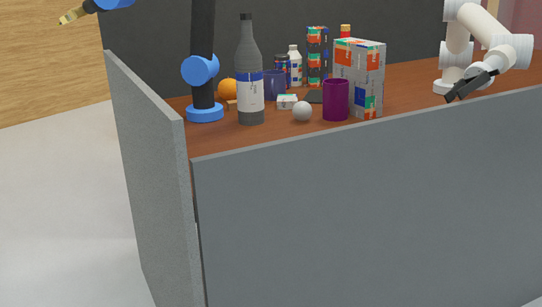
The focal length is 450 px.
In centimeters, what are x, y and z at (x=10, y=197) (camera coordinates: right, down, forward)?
(-135.7, 23.2, 235.5)

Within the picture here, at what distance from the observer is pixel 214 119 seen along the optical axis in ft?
4.290

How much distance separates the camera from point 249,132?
1217mm

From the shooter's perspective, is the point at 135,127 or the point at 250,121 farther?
the point at 250,121

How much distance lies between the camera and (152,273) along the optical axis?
1.444 meters

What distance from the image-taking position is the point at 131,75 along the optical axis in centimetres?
106.9

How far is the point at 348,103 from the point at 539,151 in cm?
54.0

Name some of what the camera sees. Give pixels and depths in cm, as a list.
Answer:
- bottle (248,77): 121.4 cm
- mug (335,99): 125.1 cm
- phone (314,96): 149.1 cm

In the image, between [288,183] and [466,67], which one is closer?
[288,183]

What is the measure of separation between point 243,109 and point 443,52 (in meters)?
0.680

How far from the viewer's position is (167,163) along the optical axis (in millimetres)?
843

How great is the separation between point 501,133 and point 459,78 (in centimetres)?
37.3

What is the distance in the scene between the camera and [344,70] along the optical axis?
1.308m

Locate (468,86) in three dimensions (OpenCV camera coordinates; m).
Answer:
(0.467, -0.158, 1.070)

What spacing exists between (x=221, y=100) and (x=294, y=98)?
263 millimetres

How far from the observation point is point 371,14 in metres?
2.108

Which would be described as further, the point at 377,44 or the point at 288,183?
the point at 377,44

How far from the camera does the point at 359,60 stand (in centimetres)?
124.0
